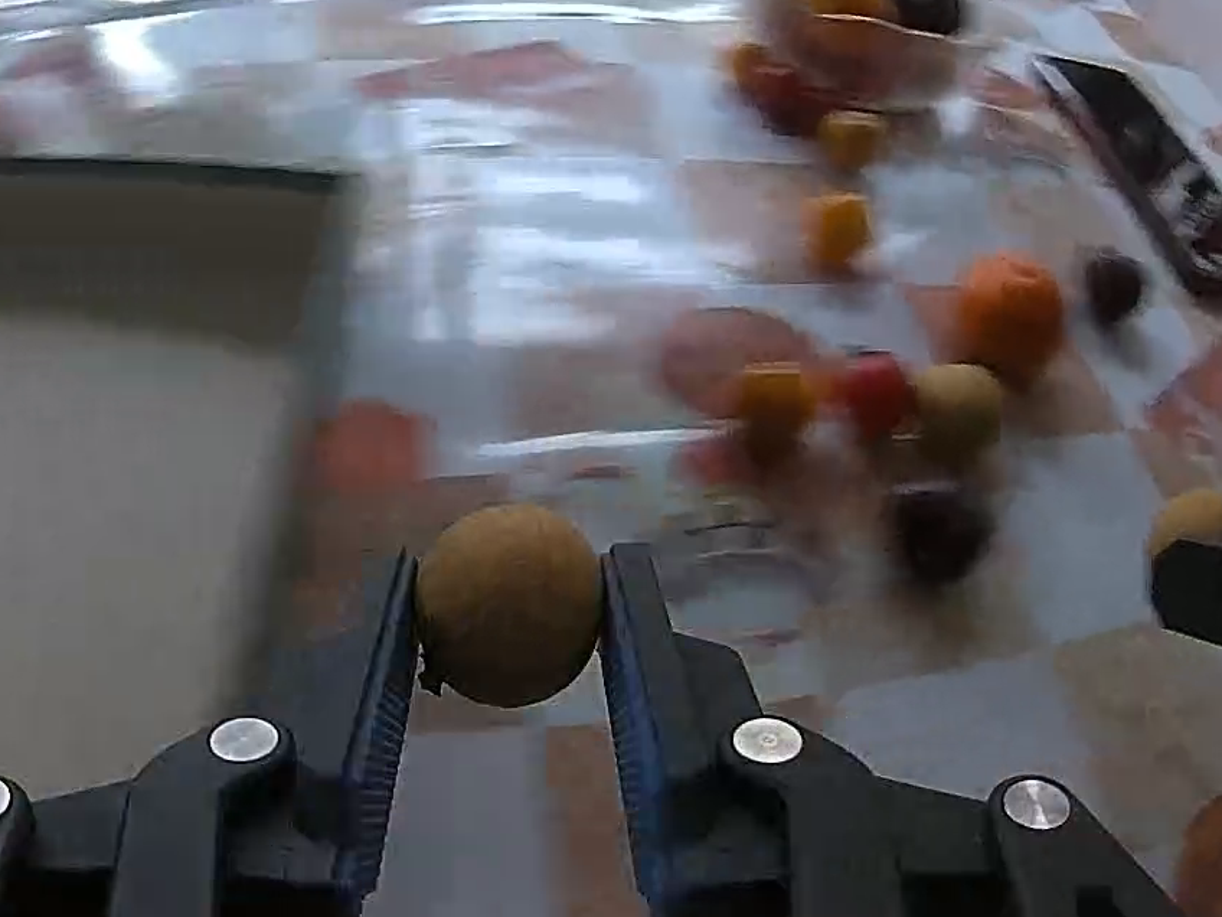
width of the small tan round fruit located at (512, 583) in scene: 0.9 inches.
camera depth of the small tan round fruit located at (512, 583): 4.3 inches.
